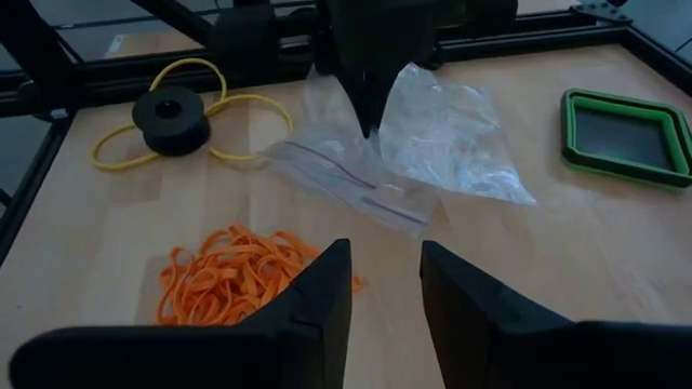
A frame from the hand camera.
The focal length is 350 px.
(1) If the camera had to face the black spool squarely, which way would it rotate, left or right?
Solution: left
(2) Would the black spool get closer to the centre if the camera's view shifted right?
Solution: no
